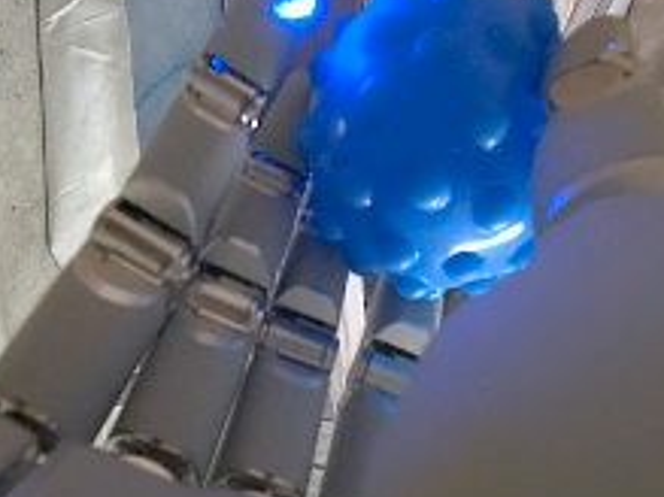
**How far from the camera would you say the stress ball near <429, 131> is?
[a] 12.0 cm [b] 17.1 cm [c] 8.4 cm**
a

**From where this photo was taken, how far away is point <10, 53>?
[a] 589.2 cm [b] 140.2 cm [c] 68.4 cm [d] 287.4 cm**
c

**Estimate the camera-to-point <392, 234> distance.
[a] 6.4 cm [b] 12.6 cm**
b

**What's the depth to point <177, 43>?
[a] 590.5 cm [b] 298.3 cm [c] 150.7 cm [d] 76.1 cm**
d

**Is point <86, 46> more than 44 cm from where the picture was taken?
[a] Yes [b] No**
a

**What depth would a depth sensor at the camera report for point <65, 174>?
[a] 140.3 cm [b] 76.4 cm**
b

